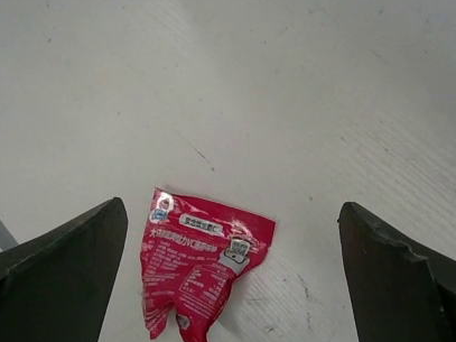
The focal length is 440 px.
**Question:** What distance separates the small pink-red packet from the camera? Round it.
**Answer:** 30 centimetres or so.

**Question:** I need to center on the small pink-red packet. Shift left or right?
**Answer:** Left, no doubt.

